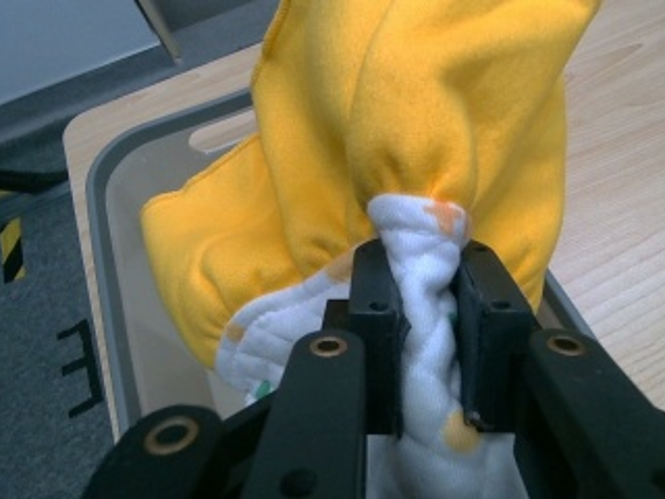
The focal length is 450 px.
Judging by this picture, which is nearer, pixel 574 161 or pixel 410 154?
pixel 410 154

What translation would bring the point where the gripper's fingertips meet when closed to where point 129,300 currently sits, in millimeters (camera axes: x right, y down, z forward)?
(-123, 19, 128)

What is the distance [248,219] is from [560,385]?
0.12m

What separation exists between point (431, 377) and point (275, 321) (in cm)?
4.9

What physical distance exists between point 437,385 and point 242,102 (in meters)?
0.24

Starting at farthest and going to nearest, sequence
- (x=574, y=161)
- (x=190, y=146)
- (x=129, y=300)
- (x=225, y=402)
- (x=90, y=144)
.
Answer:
(x=90, y=144)
(x=574, y=161)
(x=190, y=146)
(x=225, y=402)
(x=129, y=300)

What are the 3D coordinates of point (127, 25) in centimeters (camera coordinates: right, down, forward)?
(-54.6, -60.0, 125.8)

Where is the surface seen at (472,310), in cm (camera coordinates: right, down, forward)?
(2.6, 1.1, 8.1)

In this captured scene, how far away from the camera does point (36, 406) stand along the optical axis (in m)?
0.97

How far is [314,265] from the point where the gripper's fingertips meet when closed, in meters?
0.03

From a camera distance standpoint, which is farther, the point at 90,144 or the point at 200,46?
the point at 200,46

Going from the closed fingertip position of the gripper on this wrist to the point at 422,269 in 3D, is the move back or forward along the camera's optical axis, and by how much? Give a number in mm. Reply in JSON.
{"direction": "back", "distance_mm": 24}

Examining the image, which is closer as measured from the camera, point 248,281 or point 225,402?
point 248,281

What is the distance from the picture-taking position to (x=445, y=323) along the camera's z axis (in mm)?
87

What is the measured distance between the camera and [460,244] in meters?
0.09

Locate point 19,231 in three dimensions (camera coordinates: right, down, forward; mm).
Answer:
(-779, -44, 1196)

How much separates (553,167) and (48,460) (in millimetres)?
1092

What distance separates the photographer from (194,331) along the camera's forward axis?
0.15m

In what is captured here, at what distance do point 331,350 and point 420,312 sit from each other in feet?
0.07

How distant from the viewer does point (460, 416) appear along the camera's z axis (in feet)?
0.27

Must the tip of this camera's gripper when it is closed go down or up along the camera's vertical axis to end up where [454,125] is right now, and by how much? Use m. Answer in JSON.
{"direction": "up", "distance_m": 0.031}

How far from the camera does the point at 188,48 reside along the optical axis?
1.36 metres

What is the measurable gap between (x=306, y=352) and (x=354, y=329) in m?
0.01

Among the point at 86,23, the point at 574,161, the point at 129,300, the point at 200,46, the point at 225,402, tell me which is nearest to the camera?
the point at 129,300

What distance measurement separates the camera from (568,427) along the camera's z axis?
0.183ft

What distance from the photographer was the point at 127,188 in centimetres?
28.6

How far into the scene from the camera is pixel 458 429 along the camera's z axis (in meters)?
0.08
